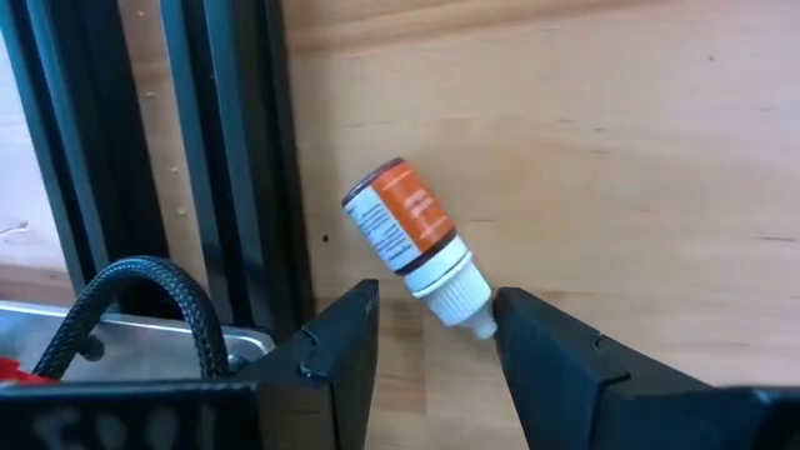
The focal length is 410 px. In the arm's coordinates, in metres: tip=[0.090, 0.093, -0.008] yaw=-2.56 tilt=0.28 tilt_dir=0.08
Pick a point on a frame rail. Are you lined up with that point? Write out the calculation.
Frame rail: at (239, 164)
Where the gripper would land: (440, 299)
Gap right in the image ≈ -0.052 m
Gap up in the image ≈ 0.036 m
Image right, in the arm's axes = (cos(yaw), sin(yaw)) = (cos(-2.56), sin(-2.56)) = (-0.836, -0.549)
Image up, in the arm's axes = (-sin(yaw), cos(yaw)) = (0.549, -0.836)
Move = gap right × image right + gap up × image up = -0.052 × (-0.836, -0.549) + 0.036 × (0.549, -0.836) = (0.063, -0.002) m
New position = tip + move = (0.090, 0.093) + (0.063, -0.002) = (0.153, 0.091) m
Distance to move = √(0.063² + (-0.002)²) = 0.063 m
Lined up (within 0.02 m)? 0.063 ≥ 0.02, so no
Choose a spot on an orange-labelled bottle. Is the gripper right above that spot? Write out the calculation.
Orange-labelled bottle: at (413, 238)
Where the gripper would land: (440, 299)
Gap right in the image ≈ -0.004 m
Gap up in the image ≈ 0.021 m
Image right, in the arm's axes = (cos(yaw), sin(yaw)) = (cos(-2.56), sin(-2.56)) = (-0.836, -0.549)
Image up, in the arm's axes = (-sin(yaw), cos(yaw)) = (0.549, -0.836)
Move = gap right × image right + gap up × image up = -0.004 × (-0.836, -0.549) + 0.021 × (0.549, -0.836) = (0.015, -0.015) m
New position = tip + move = (0.090, 0.093) + (0.015, -0.015) = (0.105, 0.078) m
Distance to move = √(0.015² + (-0.015)²) = 0.021 m
Lined up (within 0.02 m)? 0.021 ≥ 0.02, so no
